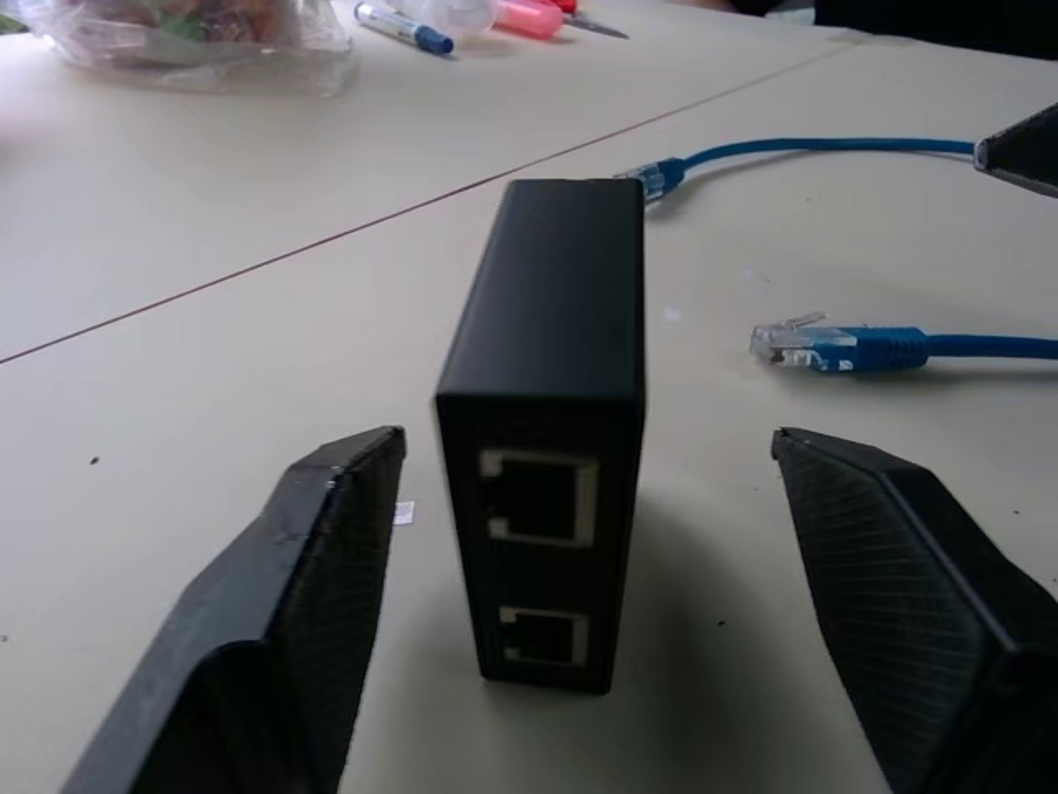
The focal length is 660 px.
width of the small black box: 2.1 cm.
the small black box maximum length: 7.7 cm.
